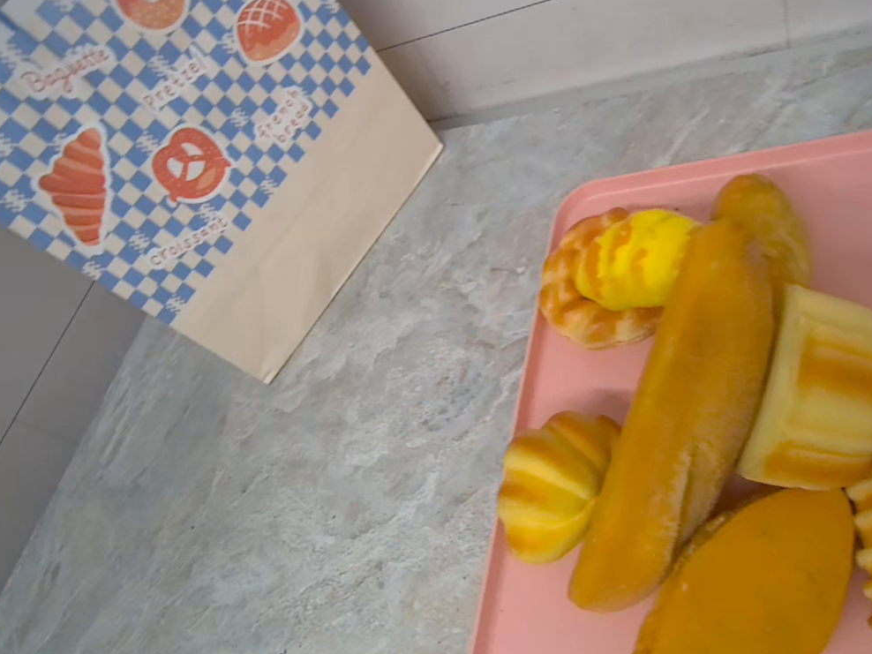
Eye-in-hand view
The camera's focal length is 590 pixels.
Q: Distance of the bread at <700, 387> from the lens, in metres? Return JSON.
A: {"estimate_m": 0.27}
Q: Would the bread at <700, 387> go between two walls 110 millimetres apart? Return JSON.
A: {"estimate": true}
